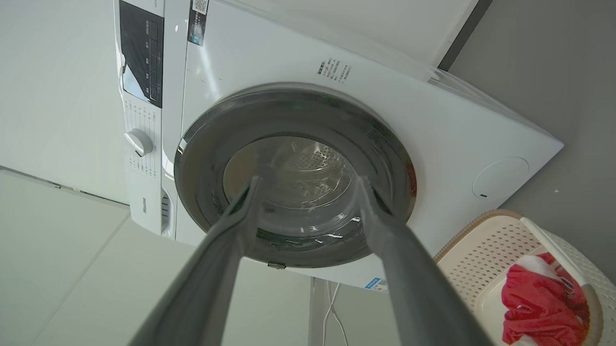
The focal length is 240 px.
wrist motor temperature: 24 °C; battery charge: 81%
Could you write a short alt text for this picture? A gripper in front of a white front-loading washing machine, with a laundry basket nearby.
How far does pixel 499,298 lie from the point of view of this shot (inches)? 19.9 inches.
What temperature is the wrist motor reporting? 24 °C
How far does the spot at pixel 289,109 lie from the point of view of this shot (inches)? 14.8 inches.
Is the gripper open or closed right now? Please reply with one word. Open
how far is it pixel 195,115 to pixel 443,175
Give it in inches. 19.7 inches.
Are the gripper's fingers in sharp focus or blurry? Blurry
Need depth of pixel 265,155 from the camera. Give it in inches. 20.9 inches.
